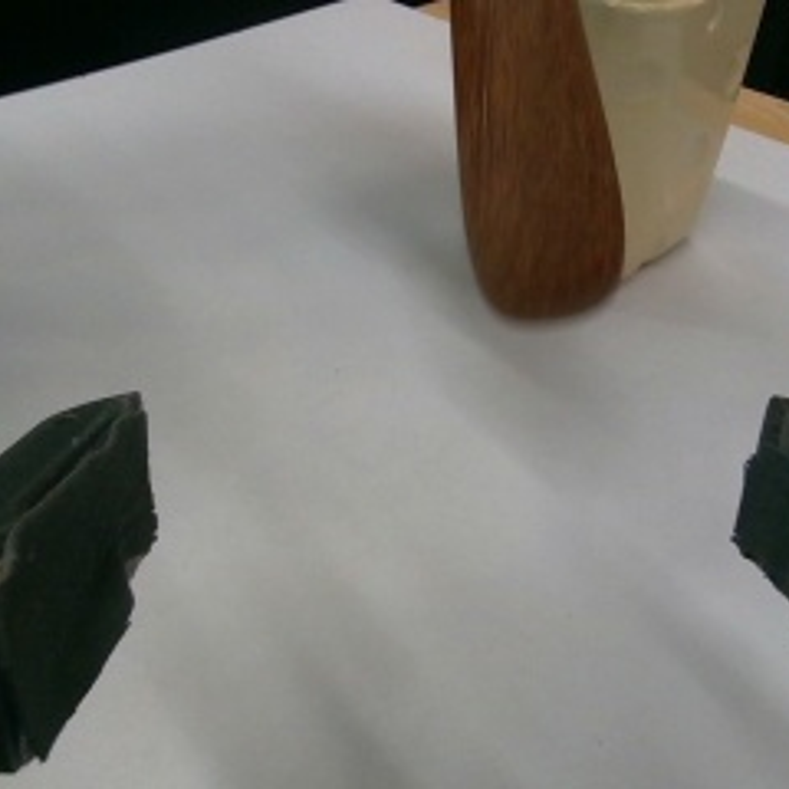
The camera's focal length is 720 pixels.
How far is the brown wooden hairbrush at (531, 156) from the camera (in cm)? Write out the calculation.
True size ≈ 5.0 cm
Endpoints: (462, 164), (609, 147)
Apparent size = sqrt((609 - 462)^2 + (164 - 147)^2) = 148 px
Depth = focal length * true size / apparent size = 720 * 5.0 / 148 = 24.3 cm
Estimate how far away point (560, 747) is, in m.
0.17
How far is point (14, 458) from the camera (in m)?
0.07
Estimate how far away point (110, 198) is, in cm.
36.5
